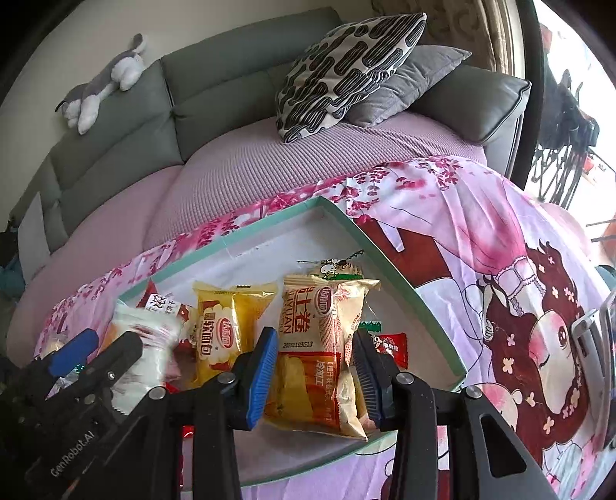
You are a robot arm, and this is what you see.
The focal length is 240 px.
**Question:** The point at x=339, y=309 and the point at x=315, y=170: which is further from the camera?
**Answer:** the point at x=315, y=170

**Question:** The point at x=302, y=425 and the point at x=272, y=174: which is further from the camera?
**Answer:** the point at x=272, y=174

**Question:** The point at x=184, y=91 and the point at x=469, y=109: which is further from the camera?
**Answer:** the point at x=184, y=91

**Question:** How far is the point at x=366, y=135 from me, looking through this camera (cm)?
**Answer:** 40.4 cm

**Question:** So how far is the point at x=366, y=135 from the point at x=469, y=109 (cm)?
**Answer:** 27.5 cm

**Question:** What is the Euclidean distance between the point at x=339, y=309 and the point at x=184, y=91 (cm)?
**Answer:** 104.4 cm

**Question:** what's the real distance the point at x=315, y=170 to the point at x=302, y=425
Report lengths in cm.
**Answer:** 35.4 cm

